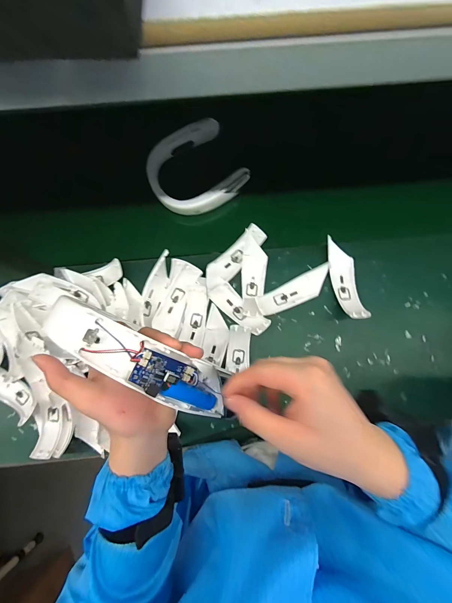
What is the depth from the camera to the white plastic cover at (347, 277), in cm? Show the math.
Edge pixels: (329, 235), (356, 319)
Actual size parallel to the image plane ≈ 18.7 cm
Size in the image = √((356 - 329)² + (319 - 235)²) = 88 px
Focal length ≈ 290 px
Depth = focal length × actual size / size in the image = 290 × 18.7 / 88 = 61.6 cm
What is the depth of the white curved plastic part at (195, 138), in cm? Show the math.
Edge pixels: (146, 173), (219, 124)
Actual size parallel to the image plane ≈ 20.1 cm
Size in the image = √((219 - 146)² + (173 - 124)²) = 88 px
Depth = focal length × actual size / size in the image = 290 × 20.1 / 88 = 66.2 cm
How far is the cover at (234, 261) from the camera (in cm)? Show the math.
Edge pixels: (206, 285), (263, 231)
Actual size parallel to the image plane ≈ 16.8 cm
Size in the image = √((263 - 206)² + (285 - 231)²) = 79 px
Depth = focal length × actual size / size in the image = 290 × 16.8 / 79 = 61.7 cm
